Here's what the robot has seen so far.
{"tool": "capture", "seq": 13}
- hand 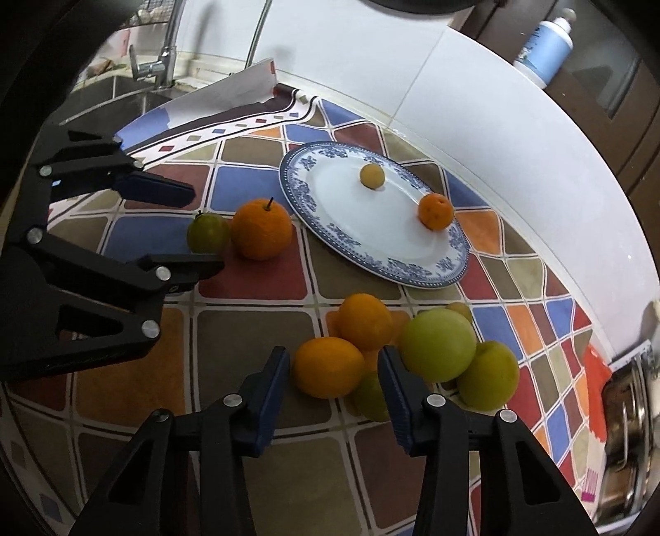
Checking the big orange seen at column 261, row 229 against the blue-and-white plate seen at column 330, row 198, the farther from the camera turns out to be the blue-and-white plate.
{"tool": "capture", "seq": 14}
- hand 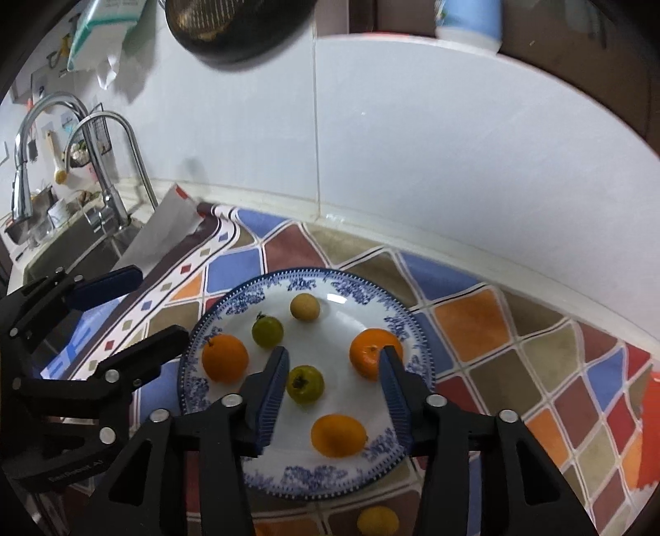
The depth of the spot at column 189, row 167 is 341 mm.
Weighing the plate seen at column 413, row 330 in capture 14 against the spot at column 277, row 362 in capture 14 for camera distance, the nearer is the spot at column 277, row 362 in capture 14.
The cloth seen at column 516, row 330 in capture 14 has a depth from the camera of 209 mm.
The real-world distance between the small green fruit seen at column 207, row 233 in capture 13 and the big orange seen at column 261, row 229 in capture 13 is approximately 33 mm.
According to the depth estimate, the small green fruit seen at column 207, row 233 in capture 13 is 135 mm from the camera.
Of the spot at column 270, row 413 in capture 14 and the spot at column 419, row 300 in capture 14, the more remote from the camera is the spot at column 419, row 300 in capture 14.
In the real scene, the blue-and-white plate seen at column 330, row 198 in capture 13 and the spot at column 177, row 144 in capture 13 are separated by 183 mm, point to point.
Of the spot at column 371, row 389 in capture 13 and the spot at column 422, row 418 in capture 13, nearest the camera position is the spot at column 422, row 418 in capture 13.
